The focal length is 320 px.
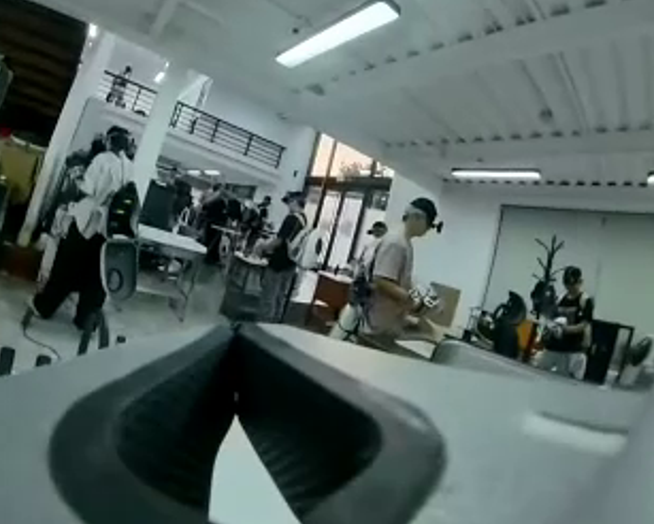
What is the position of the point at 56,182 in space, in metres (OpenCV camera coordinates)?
(-2.733, -0.678, 2.462)

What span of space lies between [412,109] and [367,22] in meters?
1.89

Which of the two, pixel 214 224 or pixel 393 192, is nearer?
pixel 214 224

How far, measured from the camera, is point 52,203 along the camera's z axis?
96.71 inches

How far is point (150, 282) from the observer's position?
3008 millimetres

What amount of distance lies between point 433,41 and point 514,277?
430.3 centimetres

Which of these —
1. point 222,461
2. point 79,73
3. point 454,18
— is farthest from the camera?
point 79,73

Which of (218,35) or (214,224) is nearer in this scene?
(218,35)

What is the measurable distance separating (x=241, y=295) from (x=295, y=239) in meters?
0.89

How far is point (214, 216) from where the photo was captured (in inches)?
161.18

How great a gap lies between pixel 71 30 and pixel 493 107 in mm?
4558

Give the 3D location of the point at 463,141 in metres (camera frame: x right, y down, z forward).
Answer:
(1.805, -1.434, 3.963)

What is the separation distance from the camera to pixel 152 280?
121.54 inches

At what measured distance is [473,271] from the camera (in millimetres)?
5648

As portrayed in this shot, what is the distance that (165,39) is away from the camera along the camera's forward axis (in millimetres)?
2326

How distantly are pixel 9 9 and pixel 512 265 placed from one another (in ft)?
25.32

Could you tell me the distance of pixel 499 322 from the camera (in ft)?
6.15

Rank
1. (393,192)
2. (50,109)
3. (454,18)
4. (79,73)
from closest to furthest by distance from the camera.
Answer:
(454,18) → (79,73) → (50,109) → (393,192)

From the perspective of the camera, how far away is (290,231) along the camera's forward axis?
3556 millimetres

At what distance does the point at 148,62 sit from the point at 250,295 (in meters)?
4.17

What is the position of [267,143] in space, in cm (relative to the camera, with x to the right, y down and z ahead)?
(-93.6, -193.3, 499.3)

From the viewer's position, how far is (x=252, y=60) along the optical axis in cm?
283.1

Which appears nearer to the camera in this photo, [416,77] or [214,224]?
[416,77]
